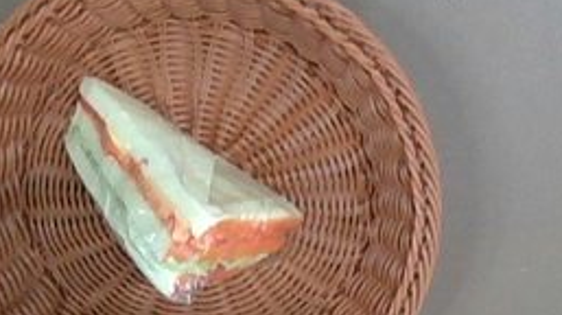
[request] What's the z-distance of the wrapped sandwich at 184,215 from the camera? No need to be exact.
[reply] 419 millimeters or so.
